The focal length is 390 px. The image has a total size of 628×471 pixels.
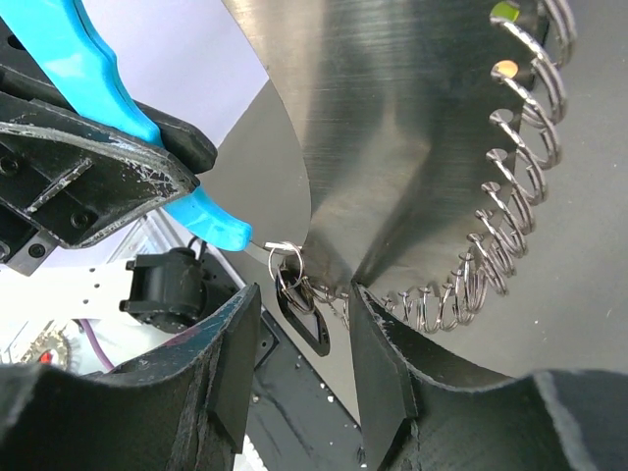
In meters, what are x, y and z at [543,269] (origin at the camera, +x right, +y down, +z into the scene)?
(0.212, 0.028, 0.353)

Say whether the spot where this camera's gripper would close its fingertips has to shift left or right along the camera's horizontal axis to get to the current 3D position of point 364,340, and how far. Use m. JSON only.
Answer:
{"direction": "right", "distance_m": 0.018}

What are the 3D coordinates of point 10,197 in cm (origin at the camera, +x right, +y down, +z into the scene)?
(-11.2, -1.5, 14.0)

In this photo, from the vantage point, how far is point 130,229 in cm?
73.3

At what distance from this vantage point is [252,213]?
57.6cm

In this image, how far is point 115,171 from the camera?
12.3cm

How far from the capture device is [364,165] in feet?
0.34

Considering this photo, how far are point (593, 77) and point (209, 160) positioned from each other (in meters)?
0.43

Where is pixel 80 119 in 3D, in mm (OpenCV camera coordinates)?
(-71, -36, 116)

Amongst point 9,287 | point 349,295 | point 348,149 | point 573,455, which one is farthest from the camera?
point 9,287

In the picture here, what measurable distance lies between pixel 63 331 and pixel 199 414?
0.82 m

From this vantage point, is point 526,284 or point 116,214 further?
point 526,284

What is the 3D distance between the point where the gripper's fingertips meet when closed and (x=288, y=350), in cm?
33.8

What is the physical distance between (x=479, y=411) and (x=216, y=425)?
55 mm

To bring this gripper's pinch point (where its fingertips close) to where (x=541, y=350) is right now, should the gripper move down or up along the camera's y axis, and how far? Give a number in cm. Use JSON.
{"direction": "down", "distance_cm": 7.8}

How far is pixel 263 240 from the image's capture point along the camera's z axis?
54.7cm

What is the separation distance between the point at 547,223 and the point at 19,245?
402mm

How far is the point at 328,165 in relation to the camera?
0.343ft

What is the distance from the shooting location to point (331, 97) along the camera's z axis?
0.09 m

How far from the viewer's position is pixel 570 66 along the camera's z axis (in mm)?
399

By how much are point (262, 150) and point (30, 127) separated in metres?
0.51

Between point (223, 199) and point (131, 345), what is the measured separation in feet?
0.92

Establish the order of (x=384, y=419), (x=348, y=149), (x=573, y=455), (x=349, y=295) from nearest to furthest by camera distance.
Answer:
1. (x=573, y=455)
2. (x=384, y=419)
3. (x=348, y=149)
4. (x=349, y=295)

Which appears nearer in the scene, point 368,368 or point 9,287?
point 368,368

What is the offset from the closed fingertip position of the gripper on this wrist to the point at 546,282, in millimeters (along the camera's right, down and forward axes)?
(216, 20, 200)

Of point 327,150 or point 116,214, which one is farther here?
point 116,214

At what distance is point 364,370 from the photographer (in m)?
0.11
